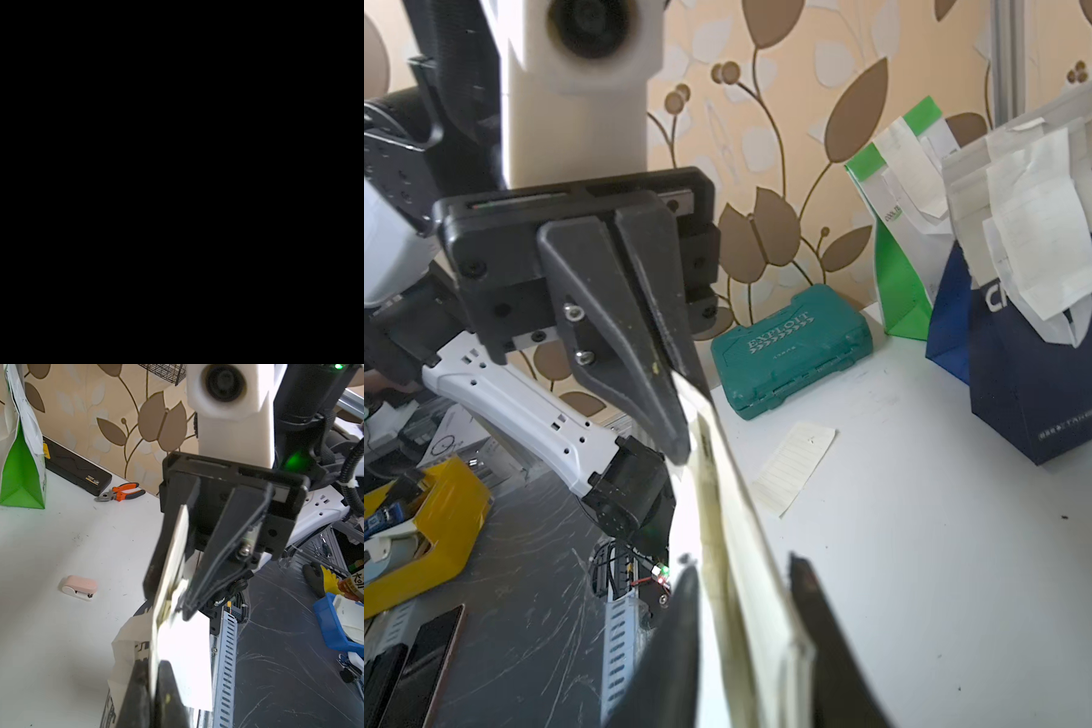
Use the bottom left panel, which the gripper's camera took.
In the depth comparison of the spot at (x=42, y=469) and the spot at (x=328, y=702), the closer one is the spot at (x=42, y=469).
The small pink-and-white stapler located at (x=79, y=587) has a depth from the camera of 0.428 m.
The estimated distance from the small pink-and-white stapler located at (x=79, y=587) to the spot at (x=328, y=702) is 0.581 m.
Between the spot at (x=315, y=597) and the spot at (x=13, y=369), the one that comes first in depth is the spot at (x=13, y=369).
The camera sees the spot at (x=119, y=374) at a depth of 0.600 m.
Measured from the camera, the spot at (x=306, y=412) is 0.202 m away.
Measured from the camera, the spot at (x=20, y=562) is 0.413 m away.
